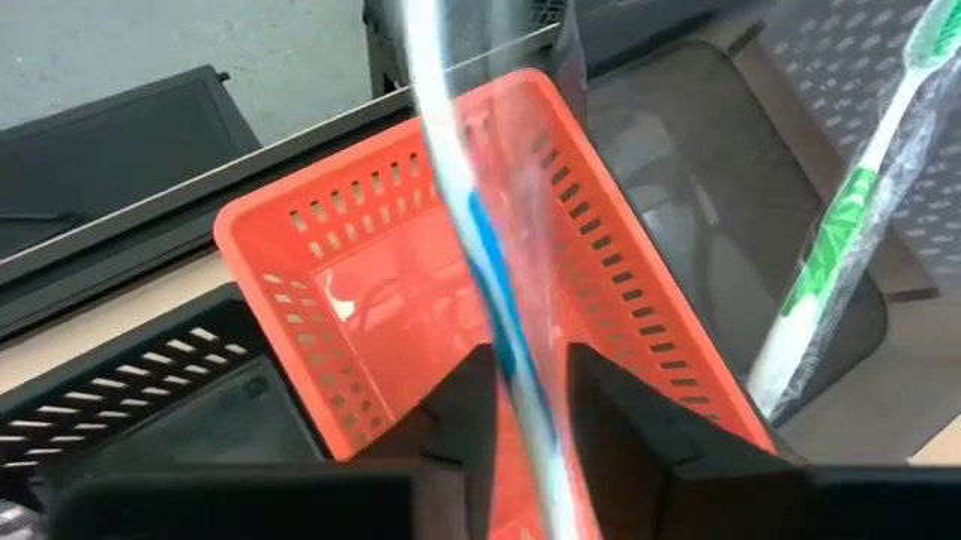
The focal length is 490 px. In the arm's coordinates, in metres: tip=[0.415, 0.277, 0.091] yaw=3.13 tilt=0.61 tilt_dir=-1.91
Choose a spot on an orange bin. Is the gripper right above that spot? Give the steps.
Orange bin: at (451, 285)
Spot straight below the gripper: (462, 371)
Offset right in the image: about -0.005 m
Offset up in the image: about 0.034 m
Image right, in the arm's axes = (cos(yaw), sin(yaw)) = (cos(3.13), sin(3.13)) = (-1.000, 0.012)
Image up, in the arm's axes = (-sin(yaw), cos(yaw)) = (-0.012, -1.000)
Move = offset right * image right + offset up * image up = -0.005 * (-1.000, 0.012) + 0.034 * (-0.012, -1.000) = (0.005, -0.034) m
New position = tip + move = (0.415, 0.277) + (0.005, -0.034) = (0.420, 0.243) m
Length of the move = sqrt(0.005^2 + (-0.034)^2) = 0.034 m
Lined up (within 0.02 m)? 0.034 >= 0.02, so no
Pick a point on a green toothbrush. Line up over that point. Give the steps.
Green toothbrush: at (829, 240)
Spot straight below the gripper: (462, 371)
Offset right in the image: about 0.128 m
Offset up in the image: about 0.046 m
Image right, in the arm's axes = (cos(yaw), sin(yaw)) = (cos(3.13), sin(3.13)) = (-1.000, 0.012)
Image up, in the arm's axes = (-sin(yaw), cos(yaw)) = (-0.012, -1.000)
Move = offset right * image right + offset up * image up = 0.128 * (-1.000, 0.012) + 0.046 * (-0.012, -1.000) = (-0.129, -0.044) m
New position = tip + move = (0.415, 0.277) + (-0.129, -0.044) = (0.286, 0.233) m
Length of the move = sqrt((-0.129)^2 + (-0.044)^2) = 0.136 m
Already lined up (within 0.02 m)? 0.136 >= 0.02, so no
